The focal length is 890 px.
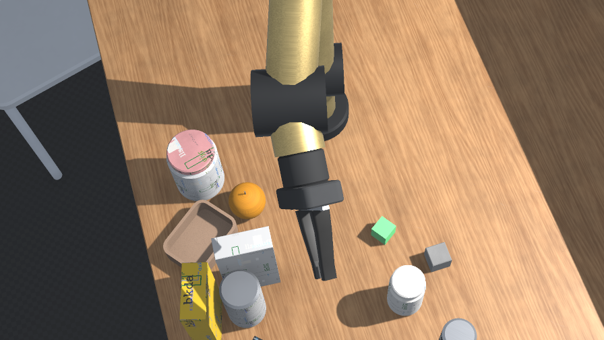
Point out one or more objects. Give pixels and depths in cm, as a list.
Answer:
- can (243, 298): 140.8 cm
- jar (195, 164): 150.7 cm
- cube (383, 230): 154.3 cm
- box (200, 302): 134.4 cm

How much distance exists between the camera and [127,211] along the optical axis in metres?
2.589

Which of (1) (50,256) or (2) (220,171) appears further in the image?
(1) (50,256)

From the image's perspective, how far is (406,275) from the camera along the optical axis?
143.0cm

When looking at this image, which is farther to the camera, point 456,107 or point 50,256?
point 50,256

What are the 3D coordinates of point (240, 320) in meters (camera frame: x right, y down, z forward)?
(-0.101, 0.247, 1.465)

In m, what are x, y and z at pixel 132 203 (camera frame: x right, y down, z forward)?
(-0.495, 0.097, 2.599)

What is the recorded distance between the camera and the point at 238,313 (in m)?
1.427

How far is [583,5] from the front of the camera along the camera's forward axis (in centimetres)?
175.4

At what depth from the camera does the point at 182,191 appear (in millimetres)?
1594

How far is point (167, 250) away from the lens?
154.2 cm

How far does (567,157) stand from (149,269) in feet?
4.305

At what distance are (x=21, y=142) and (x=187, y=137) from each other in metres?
1.342

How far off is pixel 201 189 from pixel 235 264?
20.3 cm

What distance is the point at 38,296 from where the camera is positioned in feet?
8.178

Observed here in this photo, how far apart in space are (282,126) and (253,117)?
4.0 centimetres

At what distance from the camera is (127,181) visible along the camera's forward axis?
103.49 inches

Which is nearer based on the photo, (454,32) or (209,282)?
(209,282)
